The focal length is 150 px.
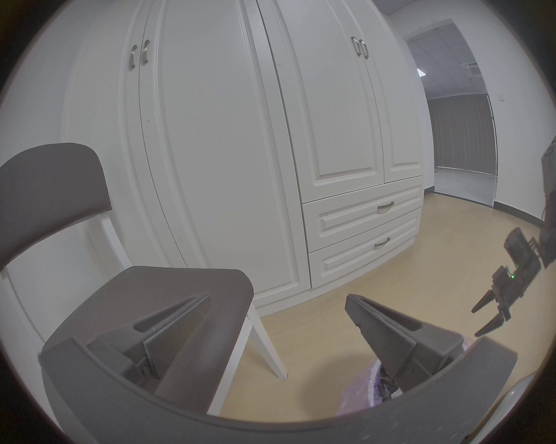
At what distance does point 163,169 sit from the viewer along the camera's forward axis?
324 mm

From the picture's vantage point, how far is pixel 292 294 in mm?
563

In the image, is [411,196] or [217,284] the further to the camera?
[411,196]

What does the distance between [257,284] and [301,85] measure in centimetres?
66.3

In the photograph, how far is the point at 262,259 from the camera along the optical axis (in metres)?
0.480

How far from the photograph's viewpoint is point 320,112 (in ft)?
1.278

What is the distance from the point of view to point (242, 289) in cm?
17.7

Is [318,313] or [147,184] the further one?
[318,313]

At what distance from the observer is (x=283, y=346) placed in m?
0.442

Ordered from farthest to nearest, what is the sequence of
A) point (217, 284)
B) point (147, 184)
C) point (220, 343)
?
point (147, 184) > point (217, 284) > point (220, 343)

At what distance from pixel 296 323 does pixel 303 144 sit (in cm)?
64.2

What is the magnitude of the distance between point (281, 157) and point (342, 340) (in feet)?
2.085

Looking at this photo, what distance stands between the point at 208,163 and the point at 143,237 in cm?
29.5

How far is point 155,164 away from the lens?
31.4 centimetres

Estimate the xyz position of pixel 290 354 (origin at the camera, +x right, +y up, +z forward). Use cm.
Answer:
(4.6, -45.5, 40.8)

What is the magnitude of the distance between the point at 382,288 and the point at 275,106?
2.692 feet

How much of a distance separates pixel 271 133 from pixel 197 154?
0.207 metres

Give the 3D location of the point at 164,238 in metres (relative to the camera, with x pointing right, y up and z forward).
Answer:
(-0.330, -0.047, 0.375)

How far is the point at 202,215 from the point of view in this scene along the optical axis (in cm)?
39.0

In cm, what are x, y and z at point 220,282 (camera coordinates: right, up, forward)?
(-7.7, -8.1, 18.5)

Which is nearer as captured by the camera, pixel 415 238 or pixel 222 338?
pixel 222 338

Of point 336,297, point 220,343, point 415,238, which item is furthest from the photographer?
point 415,238

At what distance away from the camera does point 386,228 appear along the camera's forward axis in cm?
61.1
